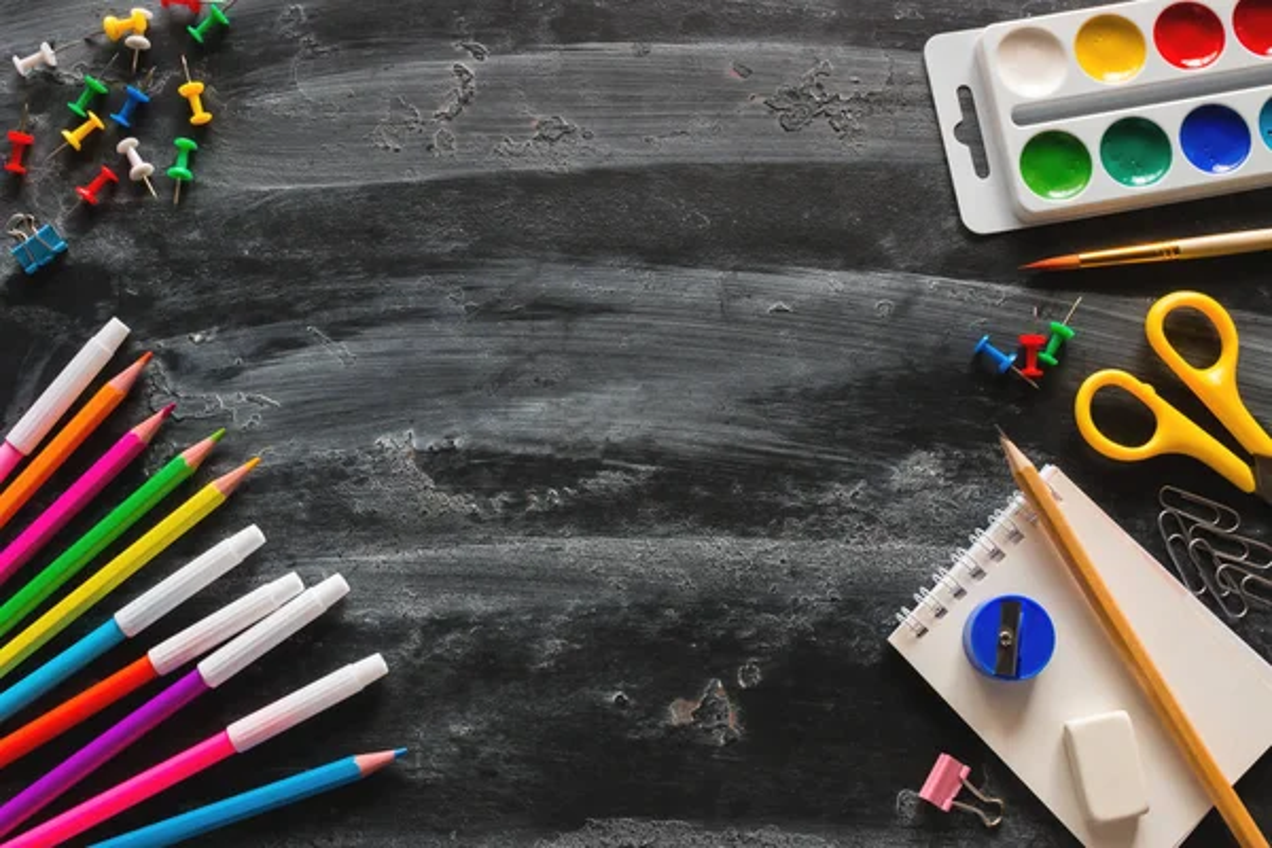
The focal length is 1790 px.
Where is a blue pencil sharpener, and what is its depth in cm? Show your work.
Location: (1010, 639)
Endpoints: (963, 637), (1054, 639)
Size in the image = √((1054 - 963)² + (639 - 637)²) = 91 px
Real size ≈ 2.7 cm
Depth = focal length × real size / size in the image = 1790 × 2.7 / 91 = 53.1 cm
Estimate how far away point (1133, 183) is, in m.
0.56
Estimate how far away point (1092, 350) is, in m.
0.56
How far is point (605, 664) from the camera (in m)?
0.55
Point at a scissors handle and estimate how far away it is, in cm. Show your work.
Location: (1162, 431)
Endpoints: (1078, 393), (1253, 475)
Size in the image = √((1253 - 1078)² + (475 - 393)²) = 193 px
Real size ≈ 6.0 cm
Depth = focal length × real size / size in the image = 1790 × 6.0 / 193 = 55.6 cm
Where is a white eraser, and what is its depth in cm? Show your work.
Location: (1107, 766)
Endpoints: (1092, 717), (1122, 819)
Size in the image = √((1122 - 1092)² + (819 - 717)²) = 106 px
Real size ≈ 3.2 cm
Depth = focal length × real size / size in the image = 1790 × 3.2 / 106 = 54.0 cm
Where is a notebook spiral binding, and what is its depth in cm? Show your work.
Location: (967, 564)
Endpoints: (908, 626), (1027, 505)
Size in the image = √((1027 - 908)² + (626 - 505)²) = 170 px
Real size ≈ 5.2 cm
Depth = focal length × real size / size in the image = 1790 × 5.2 / 170 = 54.8 cm
